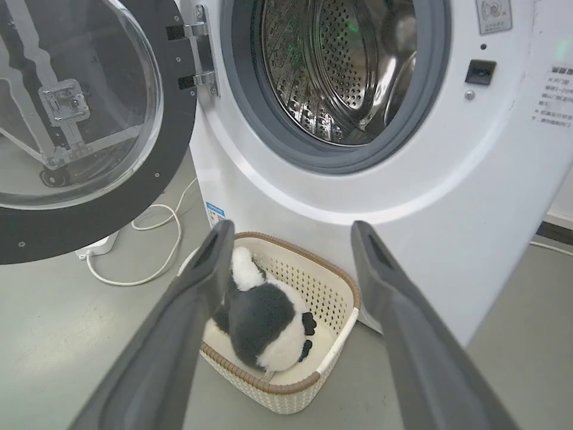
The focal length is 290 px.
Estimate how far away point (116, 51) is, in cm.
40.6
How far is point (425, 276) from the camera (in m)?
0.405
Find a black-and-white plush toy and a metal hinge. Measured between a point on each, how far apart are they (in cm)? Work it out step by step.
Black-and-white plush toy: pixel (265, 320), depth ≈ 47.4 cm
Metal hinge: pixel (194, 30), depth ≈ 46.2 cm
Difference across the image ≈ 47.9 cm
Depth difference = 47.4 - 46.2 = 1.2 cm
Total distance = √(difference across the image² + depth difference²) = √(47.9² + 1.2²) = 47.9 cm
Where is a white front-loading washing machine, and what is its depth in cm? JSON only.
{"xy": [406, 141], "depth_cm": 35.5}
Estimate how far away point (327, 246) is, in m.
0.506
